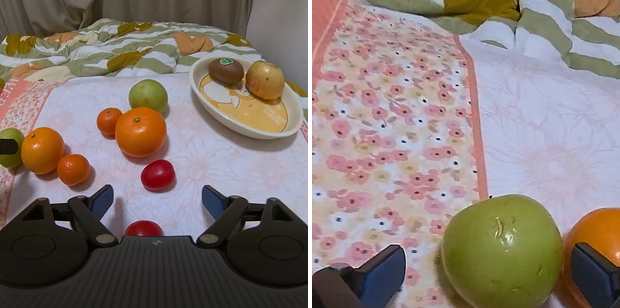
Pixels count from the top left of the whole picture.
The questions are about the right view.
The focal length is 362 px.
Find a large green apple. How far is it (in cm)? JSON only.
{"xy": [502, 255], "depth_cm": 14.4}
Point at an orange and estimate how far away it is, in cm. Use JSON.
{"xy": [616, 243], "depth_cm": 16.6}
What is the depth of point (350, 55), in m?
0.229
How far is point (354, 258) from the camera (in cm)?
16.3
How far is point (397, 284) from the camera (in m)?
0.138
